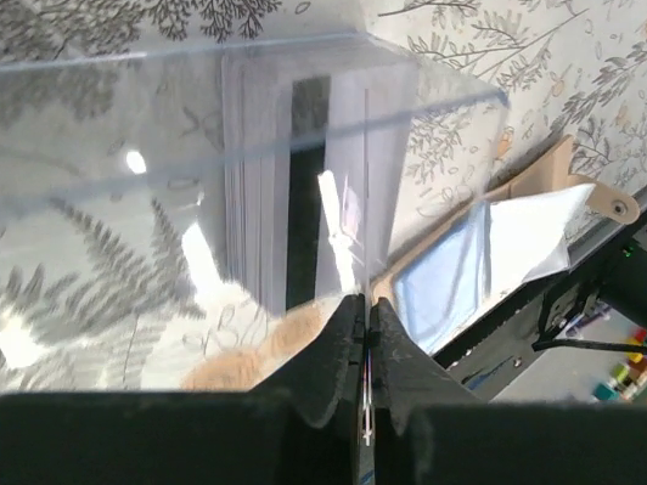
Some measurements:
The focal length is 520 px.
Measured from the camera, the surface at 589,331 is 574 mm away.
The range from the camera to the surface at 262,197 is 171 mm.
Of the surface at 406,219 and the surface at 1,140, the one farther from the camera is the surface at 406,219.
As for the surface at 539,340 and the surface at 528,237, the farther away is the surface at 539,340.
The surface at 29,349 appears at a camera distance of 175 mm.
